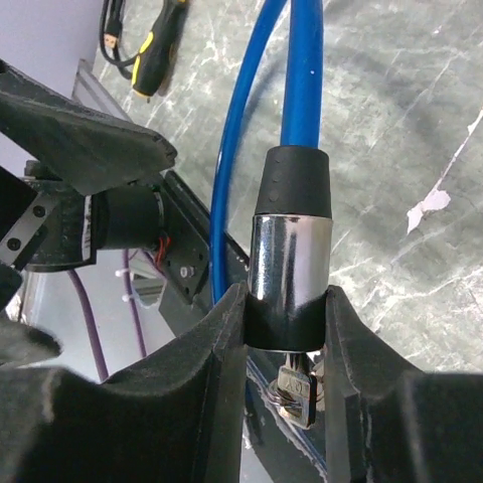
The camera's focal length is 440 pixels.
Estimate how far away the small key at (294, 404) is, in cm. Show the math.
True size ~ 1.6 cm
Endpoints: (293, 423), (298, 372)
Apparent size = sqrt((298 - 293)**2 + (423 - 372)**2) = 51 px
Depth = focal length * true size / apparent size = 440 * 1.6 / 51 = 13.8 cm
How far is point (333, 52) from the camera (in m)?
0.293
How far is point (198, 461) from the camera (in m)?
0.069
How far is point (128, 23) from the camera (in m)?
0.497
